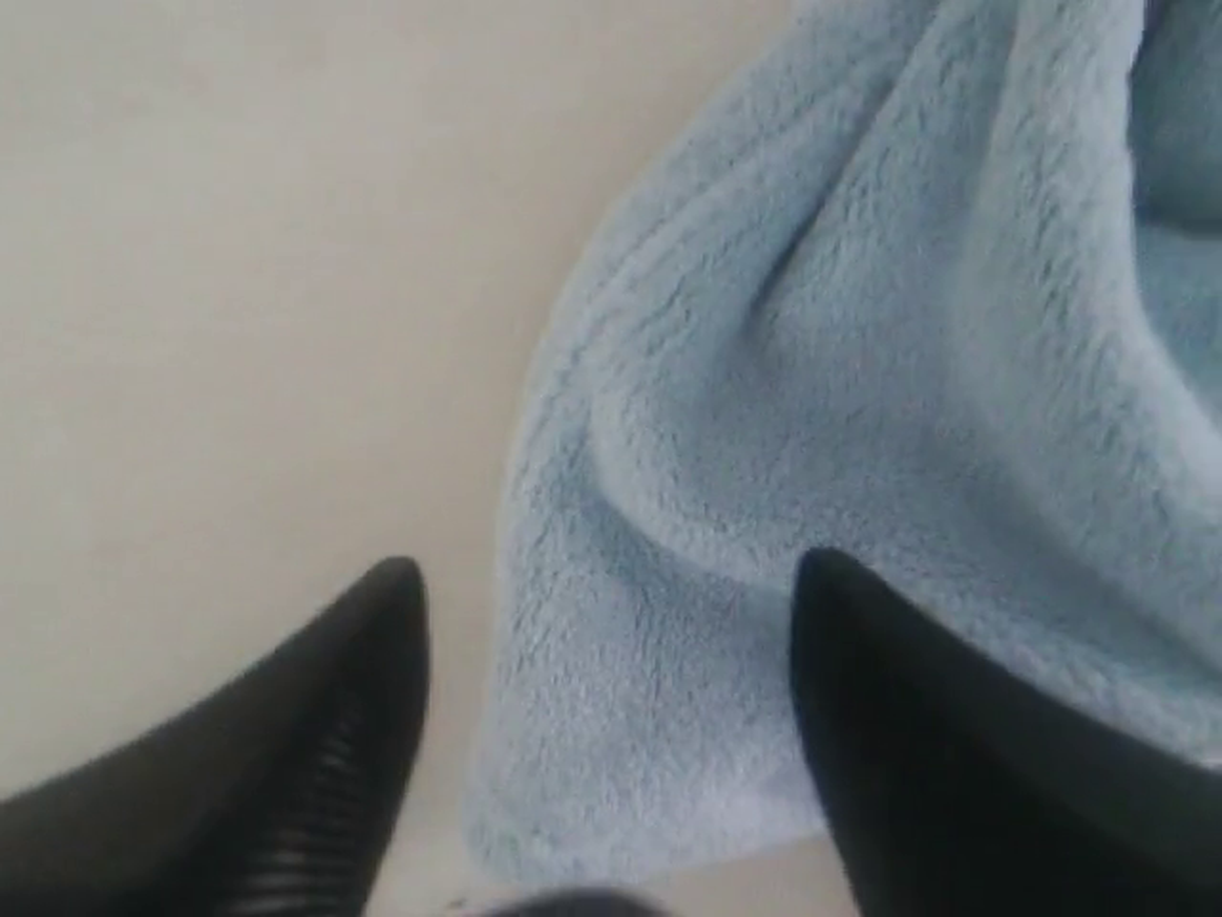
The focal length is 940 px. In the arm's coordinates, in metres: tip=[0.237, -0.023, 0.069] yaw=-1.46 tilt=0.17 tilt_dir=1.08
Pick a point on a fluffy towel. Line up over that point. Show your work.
Fluffy towel: at (898, 319)
Going straight down, the gripper lands at: (659, 507)
Error right in the picture ≈ 0.040 m
Error up in the picture ≈ 0.036 m
Picture right, in the arm's axes = (cos(yaw), sin(yaw)) = (cos(-1.46), sin(-1.46)) = (0.111, -0.994)
Picture up, in the arm's axes = (-sin(yaw), cos(yaw)) = (0.994, 0.111)
Move = error right × picture right + error up × picture up = 0.040 × (0.111, -0.994) + 0.036 × (0.994, 0.111) = (0.040, -0.036) m
Target = tip + move = (0.237, -0.023) + (0.040, -0.036) = (0.277, -0.059) m
Length of the move = √(0.040² + (-0.036)²) = 0.054 m
Lined up to begin with (within 0.02 m)? 0.054 ≥ 0.02, so no
